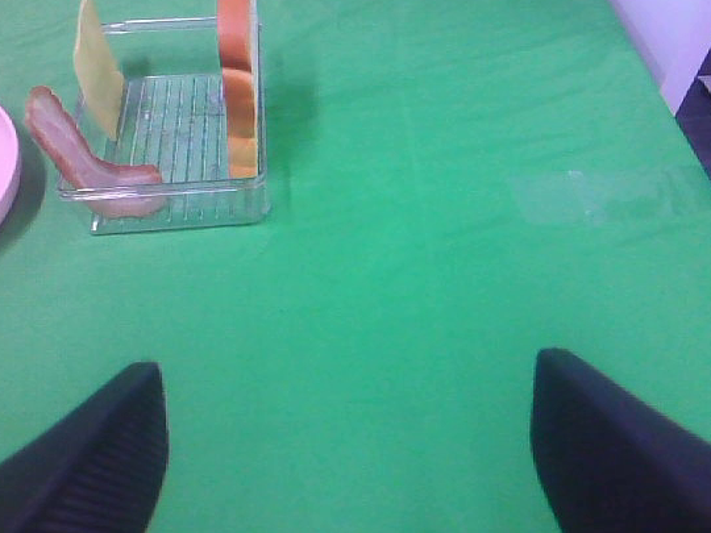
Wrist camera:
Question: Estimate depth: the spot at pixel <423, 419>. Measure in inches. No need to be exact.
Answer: 15 inches

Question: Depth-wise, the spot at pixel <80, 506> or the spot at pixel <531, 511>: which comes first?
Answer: the spot at pixel <80, 506>

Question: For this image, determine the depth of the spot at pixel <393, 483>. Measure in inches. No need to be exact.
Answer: 14 inches

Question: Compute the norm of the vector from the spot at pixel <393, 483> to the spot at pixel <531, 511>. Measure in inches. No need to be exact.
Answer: 3 inches

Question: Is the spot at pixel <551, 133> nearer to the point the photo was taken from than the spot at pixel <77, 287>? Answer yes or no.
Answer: no

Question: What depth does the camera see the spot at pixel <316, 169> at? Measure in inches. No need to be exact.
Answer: 19 inches

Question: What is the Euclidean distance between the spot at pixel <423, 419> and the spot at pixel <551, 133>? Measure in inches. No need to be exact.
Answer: 11 inches

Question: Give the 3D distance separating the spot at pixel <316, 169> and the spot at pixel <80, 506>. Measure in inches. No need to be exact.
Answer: 17 inches

